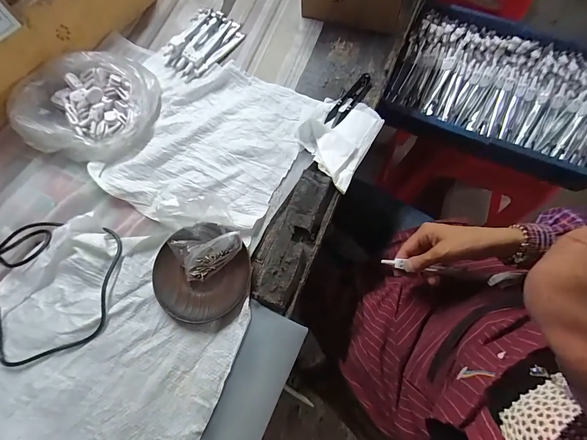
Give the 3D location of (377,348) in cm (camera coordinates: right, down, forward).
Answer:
(12.1, 18.7, 45.7)

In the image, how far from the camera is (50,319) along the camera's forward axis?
1.213 feet

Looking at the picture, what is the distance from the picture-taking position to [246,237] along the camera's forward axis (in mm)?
404

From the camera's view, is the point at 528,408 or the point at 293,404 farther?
the point at 293,404

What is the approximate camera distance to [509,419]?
23.0 cm

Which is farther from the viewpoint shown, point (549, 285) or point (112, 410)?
point (112, 410)

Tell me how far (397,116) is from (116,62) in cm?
46.3

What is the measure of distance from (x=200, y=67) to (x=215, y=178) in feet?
0.631

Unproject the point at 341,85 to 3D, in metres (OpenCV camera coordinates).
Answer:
(0.074, -0.209, 0.486)

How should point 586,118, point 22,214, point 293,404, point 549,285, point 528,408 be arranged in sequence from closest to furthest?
point 549,285 < point 528,408 < point 22,214 < point 586,118 < point 293,404

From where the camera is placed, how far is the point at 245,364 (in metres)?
0.357

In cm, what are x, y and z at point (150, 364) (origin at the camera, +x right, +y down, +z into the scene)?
(-16.4, 16.6, 36.0)

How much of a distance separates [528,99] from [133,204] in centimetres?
66.9

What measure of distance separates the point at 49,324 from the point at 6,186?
0.697 feet

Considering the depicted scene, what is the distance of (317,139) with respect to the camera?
1.469 ft

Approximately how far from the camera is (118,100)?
44.3 centimetres

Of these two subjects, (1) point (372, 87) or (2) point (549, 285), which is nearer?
(2) point (549, 285)

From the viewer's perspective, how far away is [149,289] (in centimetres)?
38.4

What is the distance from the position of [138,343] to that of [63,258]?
0.457 feet

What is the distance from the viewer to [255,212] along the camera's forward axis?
0.416 m

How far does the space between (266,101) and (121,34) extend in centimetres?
26.7

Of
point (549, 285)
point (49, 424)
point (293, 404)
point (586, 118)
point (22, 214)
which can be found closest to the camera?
point (549, 285)

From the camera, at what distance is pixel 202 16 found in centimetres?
51.3
